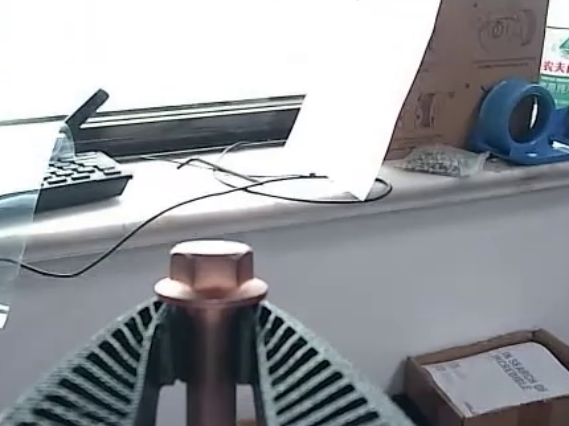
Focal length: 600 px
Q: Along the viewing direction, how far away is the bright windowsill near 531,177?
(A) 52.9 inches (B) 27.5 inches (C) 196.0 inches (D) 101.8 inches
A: B
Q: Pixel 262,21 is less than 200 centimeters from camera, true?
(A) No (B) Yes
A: B
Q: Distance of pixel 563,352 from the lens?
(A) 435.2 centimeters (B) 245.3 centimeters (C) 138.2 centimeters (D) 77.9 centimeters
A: D
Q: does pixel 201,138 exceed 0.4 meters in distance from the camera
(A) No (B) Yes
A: B
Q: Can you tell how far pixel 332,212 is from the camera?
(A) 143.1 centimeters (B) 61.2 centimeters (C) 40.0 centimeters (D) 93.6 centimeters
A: B
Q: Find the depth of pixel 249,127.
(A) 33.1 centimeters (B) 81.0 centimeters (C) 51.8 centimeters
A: B
